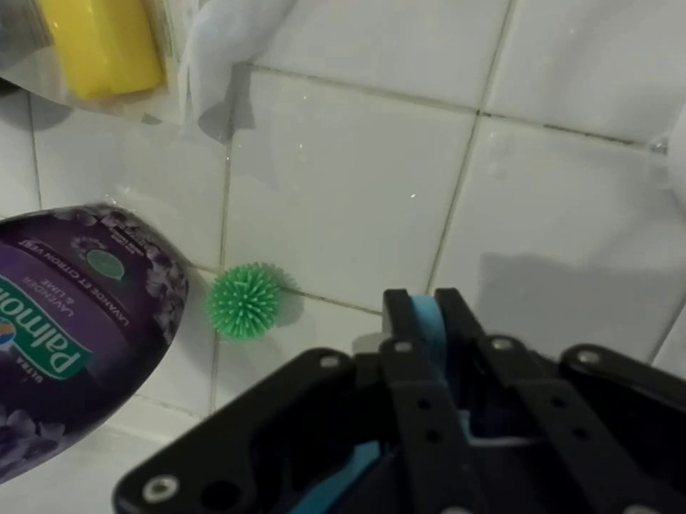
Taking depth into account, the green spiky ball at 246,301 and the purple Palmolive bottle at 11,335 are 10.1 centimetres apart.
Comparing the green spiky ball at 246,301 and the purple Palmolive bottle at 11,335, the smaller distance from the camera belongs to the purple Palmolive bottle.
Of the pair point 78,125 and point 484,136, the one farther out is point 78,125.
Comparing how far point 545,310 and point 404,302 are from the camera, the nearer is point 404,302.
The difference in camera distance, point 246,358 minus point 397,242, is 5.4 centimetres.
